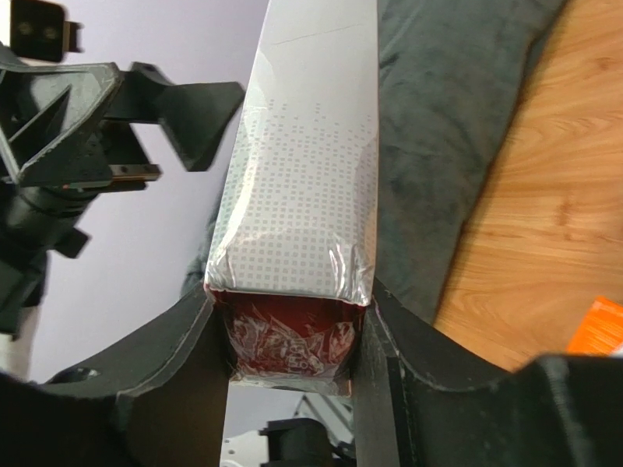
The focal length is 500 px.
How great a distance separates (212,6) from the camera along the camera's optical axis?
0.767 metres

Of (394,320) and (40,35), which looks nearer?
(394,320)

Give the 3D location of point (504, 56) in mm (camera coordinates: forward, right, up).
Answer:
(639, 243, 224)

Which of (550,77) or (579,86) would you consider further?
(550,77)

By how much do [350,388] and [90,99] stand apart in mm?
200

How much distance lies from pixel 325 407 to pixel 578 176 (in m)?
0.489

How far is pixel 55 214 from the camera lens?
13.75 inches

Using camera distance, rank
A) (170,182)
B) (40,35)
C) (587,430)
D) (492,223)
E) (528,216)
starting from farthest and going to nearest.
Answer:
(170,182), (492,223), (528,216), (40,35), (587,430)

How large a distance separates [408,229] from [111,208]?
1.519ft

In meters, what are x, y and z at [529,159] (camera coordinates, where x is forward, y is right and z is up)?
(0.601, 0.257, 0.088)

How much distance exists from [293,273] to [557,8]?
0.701 m

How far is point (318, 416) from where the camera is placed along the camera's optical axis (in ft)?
2.590

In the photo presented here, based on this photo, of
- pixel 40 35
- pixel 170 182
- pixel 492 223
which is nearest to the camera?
pixel 40 35

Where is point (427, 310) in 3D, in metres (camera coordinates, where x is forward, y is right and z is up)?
(0.616, 0.140, -0.093)

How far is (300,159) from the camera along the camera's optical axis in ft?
0.432

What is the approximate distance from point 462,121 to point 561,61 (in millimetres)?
142

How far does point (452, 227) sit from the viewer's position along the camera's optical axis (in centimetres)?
62.5

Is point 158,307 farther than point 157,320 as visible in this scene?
Yes

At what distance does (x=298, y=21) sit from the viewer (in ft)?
0.547

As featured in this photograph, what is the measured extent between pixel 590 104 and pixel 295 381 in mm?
550

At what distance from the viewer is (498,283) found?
55.8 centimetres

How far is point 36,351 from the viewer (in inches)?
30.48

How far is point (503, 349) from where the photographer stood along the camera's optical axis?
510mm
